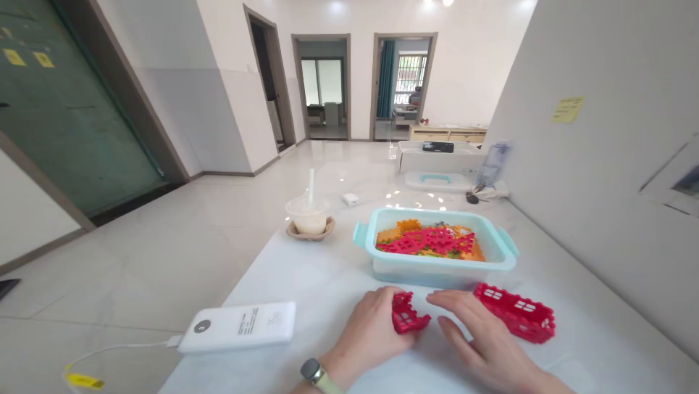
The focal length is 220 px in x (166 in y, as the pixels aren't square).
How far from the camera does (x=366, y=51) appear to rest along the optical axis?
3.149 meters

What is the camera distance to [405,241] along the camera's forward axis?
1.461 ft

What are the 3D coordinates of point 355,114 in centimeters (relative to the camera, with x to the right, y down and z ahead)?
(11.7, -190.2, 386.6)

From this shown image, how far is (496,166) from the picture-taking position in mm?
781

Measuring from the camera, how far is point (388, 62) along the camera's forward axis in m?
5.812

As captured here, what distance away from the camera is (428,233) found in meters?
0.447

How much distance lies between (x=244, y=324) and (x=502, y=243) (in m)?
0.449

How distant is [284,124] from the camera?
3847 millimetres

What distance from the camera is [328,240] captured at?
569 mm

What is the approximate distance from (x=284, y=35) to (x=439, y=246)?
12.919 feet

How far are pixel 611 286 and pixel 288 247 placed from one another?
660 millimetres

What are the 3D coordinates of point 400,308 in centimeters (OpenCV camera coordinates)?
(8.7, 24.9, 38.6)

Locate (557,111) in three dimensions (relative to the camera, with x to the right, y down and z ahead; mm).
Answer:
(537, -288, 542)

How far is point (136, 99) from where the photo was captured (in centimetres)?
194.8

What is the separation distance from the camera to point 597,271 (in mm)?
442

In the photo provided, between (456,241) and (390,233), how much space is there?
138mm

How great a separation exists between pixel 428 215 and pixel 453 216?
0.053m
